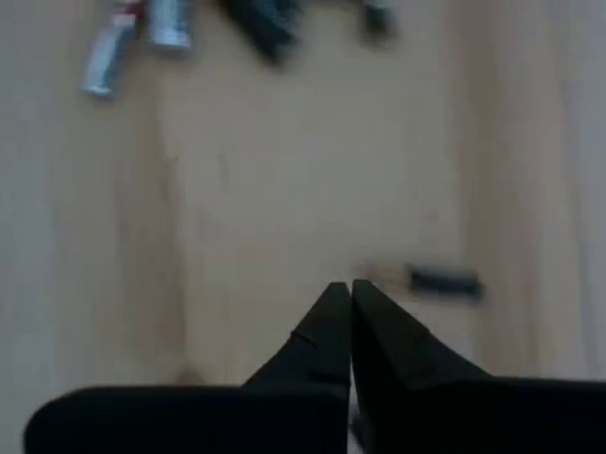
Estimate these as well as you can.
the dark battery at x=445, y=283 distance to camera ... 0.16m.
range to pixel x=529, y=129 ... 0.17m.
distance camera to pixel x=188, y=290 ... 0.15m.
